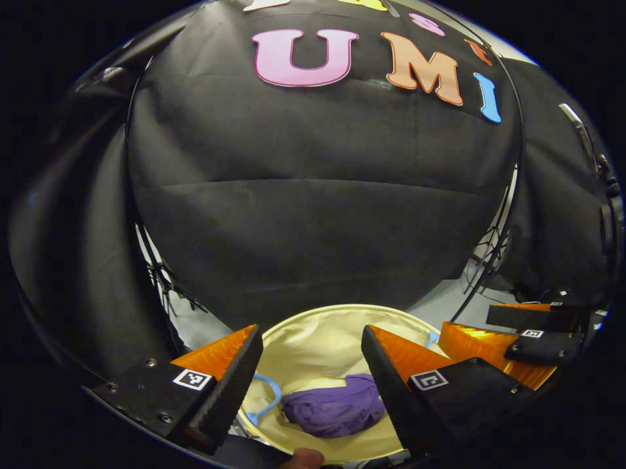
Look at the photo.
Prompt: The point at 199,172 is how far from the camera?
A: 30 centimetres
B: 44 centimetres
Response: B

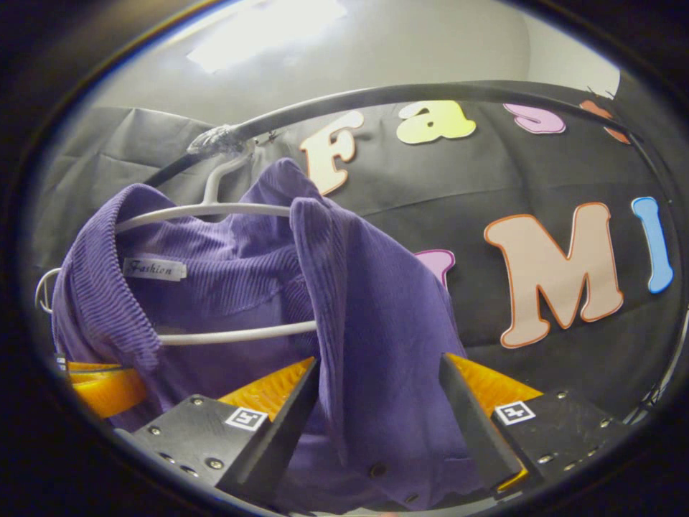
Prompt: The point at 474,272 is how far from the camera?
A: 41 centimetres
B: 14 centimetres
C: 20 centimetres
D: 29 centimetres
Response: A

